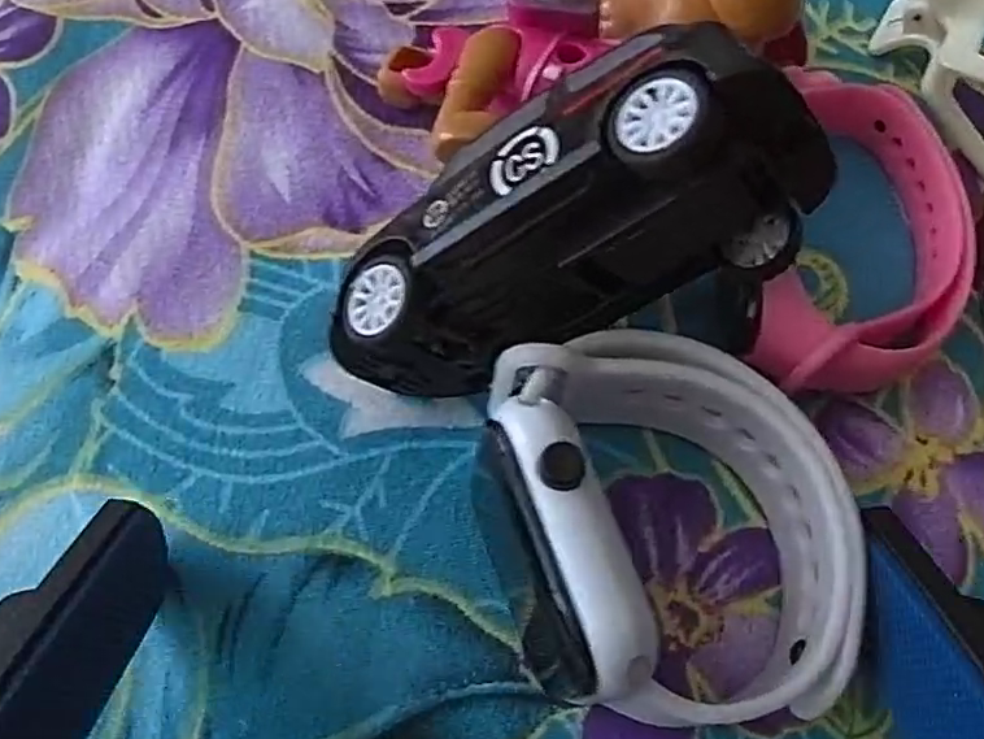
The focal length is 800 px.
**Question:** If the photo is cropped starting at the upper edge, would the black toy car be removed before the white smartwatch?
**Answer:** yes

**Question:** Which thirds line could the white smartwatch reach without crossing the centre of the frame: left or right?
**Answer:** right

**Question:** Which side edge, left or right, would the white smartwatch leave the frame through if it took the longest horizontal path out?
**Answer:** left

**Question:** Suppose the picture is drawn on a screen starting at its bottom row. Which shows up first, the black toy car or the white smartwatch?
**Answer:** the white smartwatch

